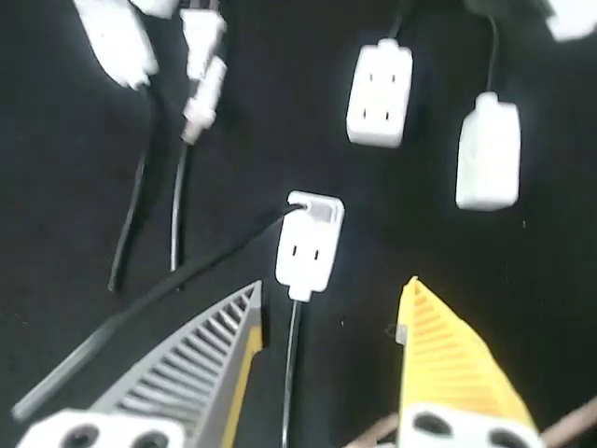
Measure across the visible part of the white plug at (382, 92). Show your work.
Real size ≈ 2.8 cm
Opposite edges: (352, 87), (409, 97)
Size in the image = √((409 - 352)² + (97 - 87)²) = 58 px
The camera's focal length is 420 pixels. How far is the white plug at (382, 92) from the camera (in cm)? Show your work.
Distance from the camera = focal length · real size / size in the image = 420 · 2.8 / 58 = 20.3 cm
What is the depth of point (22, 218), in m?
0.258
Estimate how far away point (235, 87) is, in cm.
24.1
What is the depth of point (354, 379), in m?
0.229
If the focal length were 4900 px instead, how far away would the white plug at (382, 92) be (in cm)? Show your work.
Distance from the camera = focal length · real size / size in the image = 4900 · 2.8 / 58 = 236.6 cm
